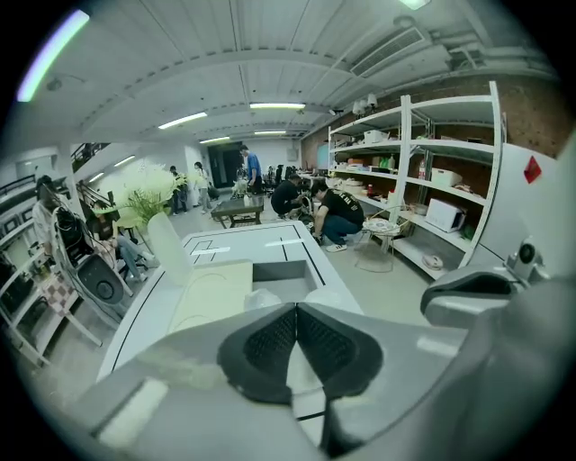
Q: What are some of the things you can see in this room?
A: Shelves, people, tables, ceiling lights, a plant, a microwave-like white box
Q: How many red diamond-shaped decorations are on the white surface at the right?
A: One
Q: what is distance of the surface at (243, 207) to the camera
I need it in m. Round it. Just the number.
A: 1.43
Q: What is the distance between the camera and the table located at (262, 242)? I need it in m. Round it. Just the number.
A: 0.50
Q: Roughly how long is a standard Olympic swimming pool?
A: 50 metres
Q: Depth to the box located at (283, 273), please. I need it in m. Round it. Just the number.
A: 0.31
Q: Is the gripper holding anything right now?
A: No, it looks empty
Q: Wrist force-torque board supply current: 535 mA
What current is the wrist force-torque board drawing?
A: The board is drawing 535 mA.
